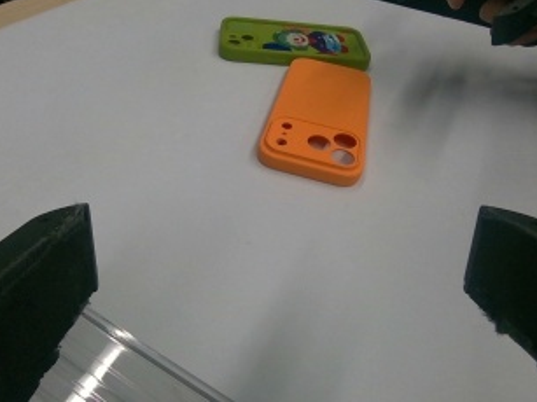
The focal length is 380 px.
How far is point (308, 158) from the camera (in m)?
0.251
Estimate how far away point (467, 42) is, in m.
0.446
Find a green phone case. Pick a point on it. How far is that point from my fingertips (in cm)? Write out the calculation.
Where the fingertips would meet: at (281, 214), depth ≈ 11.2 cm
Green phone case: at (266, 41), depth ≈ 37.3 cm
Ahead = object depth − fingertip depth = 37.3 − 11.2 = 26.1 cm
Right of the fingertips ≈ 1.1 cm
Down from the fingertips ≈ -15.5 cm
Total distance = √(ahead² + right² + down²) = √(26.1² + 1.1² + (-15.5)²) = 30.4 cm
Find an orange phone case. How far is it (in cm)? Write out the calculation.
Pixel: (315, 135)
Edge pixels: (273, 108), (366, 132)
Span in pixels = √((366 − 273)² + (132 − 108)²) = 96 px
Physical span ≈ 7.1 cm
Depth = focal length × physical span ÷ span in pixels = 380 × 7.1 ÷ 96 = 28.1 cm
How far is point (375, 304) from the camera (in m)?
0.196
